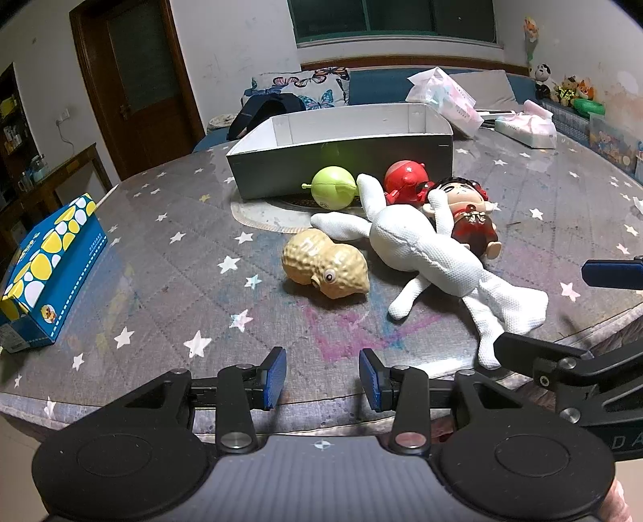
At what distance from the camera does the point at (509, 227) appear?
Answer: 26.5 cm
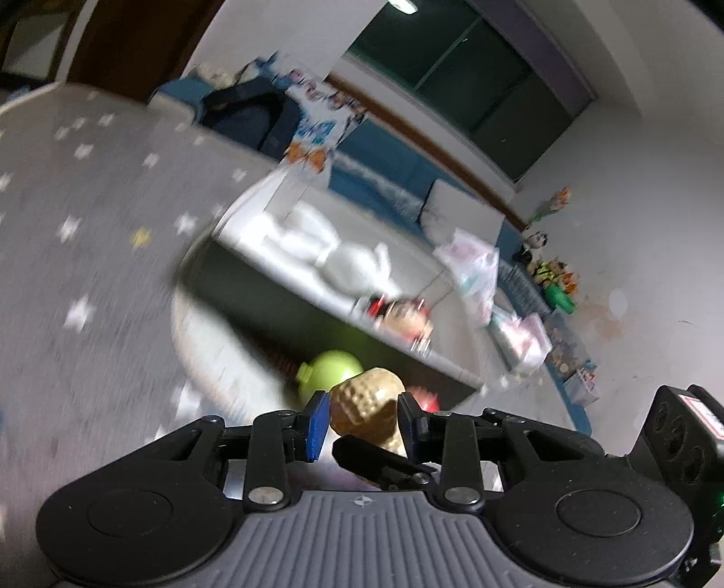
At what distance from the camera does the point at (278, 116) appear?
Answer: 107.8 cm
